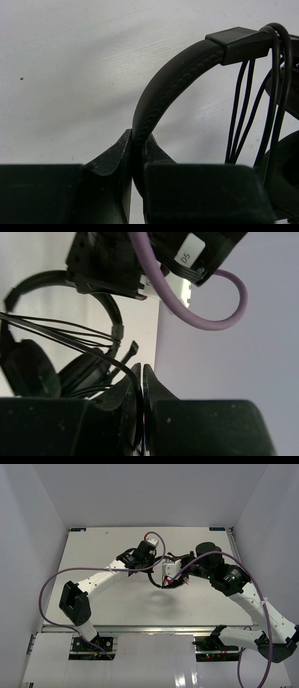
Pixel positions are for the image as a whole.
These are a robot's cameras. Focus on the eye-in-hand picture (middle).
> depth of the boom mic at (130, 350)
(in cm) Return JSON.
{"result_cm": 26.5}
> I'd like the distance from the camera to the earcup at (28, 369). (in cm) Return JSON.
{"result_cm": 20.6}
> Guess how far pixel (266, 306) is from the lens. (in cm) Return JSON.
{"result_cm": 53.7}
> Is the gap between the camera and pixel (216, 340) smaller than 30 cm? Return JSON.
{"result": false}
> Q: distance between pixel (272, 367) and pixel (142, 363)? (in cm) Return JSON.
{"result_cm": 42.2}
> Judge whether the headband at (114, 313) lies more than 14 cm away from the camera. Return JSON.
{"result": true}
